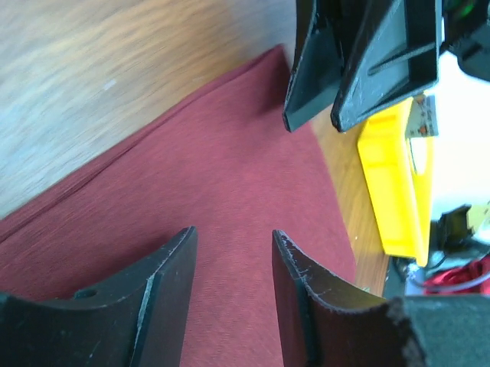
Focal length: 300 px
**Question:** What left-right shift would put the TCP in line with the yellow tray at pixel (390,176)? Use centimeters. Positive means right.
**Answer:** +20.4

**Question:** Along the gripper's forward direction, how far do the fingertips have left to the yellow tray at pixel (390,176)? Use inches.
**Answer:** 7.9

